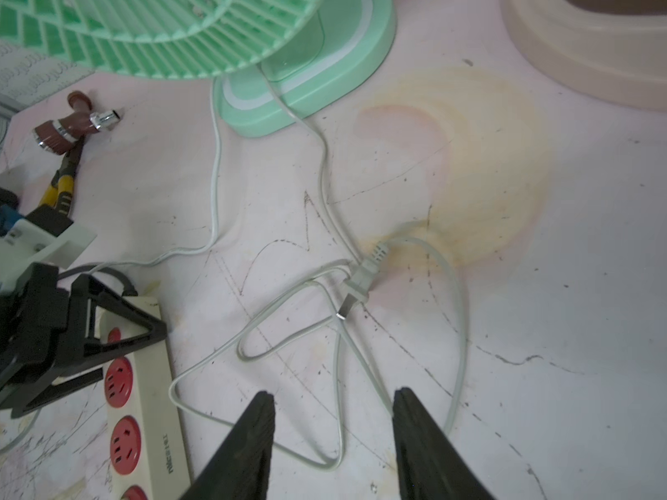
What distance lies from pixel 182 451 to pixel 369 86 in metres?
0.316

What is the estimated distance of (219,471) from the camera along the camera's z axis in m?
0.062

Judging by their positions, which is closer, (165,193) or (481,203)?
(481,203)

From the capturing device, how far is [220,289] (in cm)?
25.3

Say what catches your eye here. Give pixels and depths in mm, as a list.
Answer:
- grey plug [360,277]: 194 mm

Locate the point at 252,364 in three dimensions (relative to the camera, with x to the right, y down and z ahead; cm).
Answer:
(-6.5, 8.5, 22.4)

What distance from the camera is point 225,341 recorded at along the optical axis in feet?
0.783

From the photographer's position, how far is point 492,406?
0.160m

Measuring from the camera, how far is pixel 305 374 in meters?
0.206

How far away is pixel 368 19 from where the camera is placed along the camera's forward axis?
0.228 m

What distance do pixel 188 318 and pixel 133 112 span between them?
29.8 centimetres

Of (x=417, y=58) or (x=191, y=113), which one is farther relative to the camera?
(x=191, y=113)

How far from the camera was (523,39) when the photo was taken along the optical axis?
0.191 m

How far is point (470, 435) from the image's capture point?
16.1 centimetres

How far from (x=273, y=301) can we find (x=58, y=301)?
5.57 inches

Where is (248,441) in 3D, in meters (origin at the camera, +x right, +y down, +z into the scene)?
(-0.022, 0.045, 0.071)

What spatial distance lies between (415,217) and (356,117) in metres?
0.101
